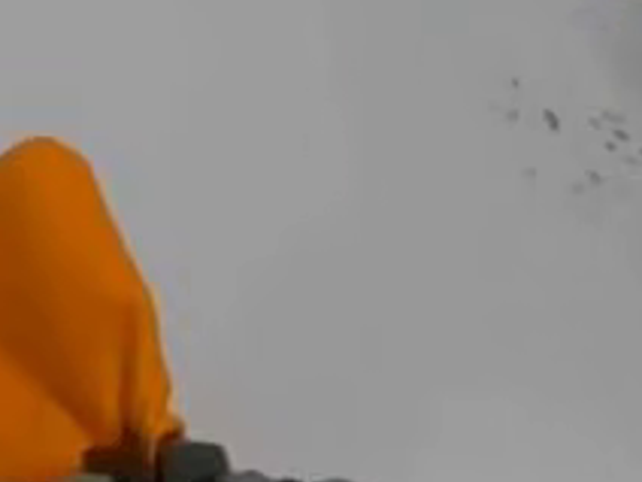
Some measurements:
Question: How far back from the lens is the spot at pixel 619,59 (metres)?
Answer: about 0.722m

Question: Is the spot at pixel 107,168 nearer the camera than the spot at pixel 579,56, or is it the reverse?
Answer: the spot at pixel 107,168

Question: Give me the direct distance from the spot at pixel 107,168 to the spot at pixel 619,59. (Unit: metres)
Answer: about 0.421m

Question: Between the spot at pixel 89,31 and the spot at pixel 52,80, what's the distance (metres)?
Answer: about 0.044m

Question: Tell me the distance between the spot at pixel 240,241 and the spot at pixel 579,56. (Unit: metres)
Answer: about 0.347m

